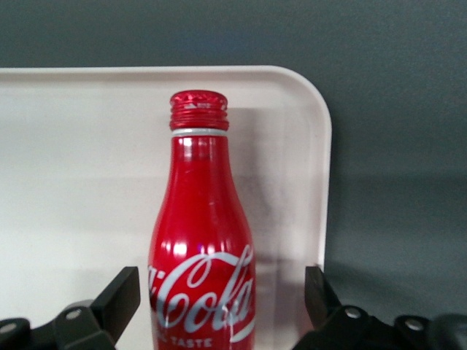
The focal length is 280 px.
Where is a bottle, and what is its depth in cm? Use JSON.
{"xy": [203, 240], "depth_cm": 12.4}
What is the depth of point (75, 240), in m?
0.189
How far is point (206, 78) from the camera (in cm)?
17.3
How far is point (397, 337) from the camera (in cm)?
8.9
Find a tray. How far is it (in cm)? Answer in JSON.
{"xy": [87, 183], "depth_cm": 18.6}
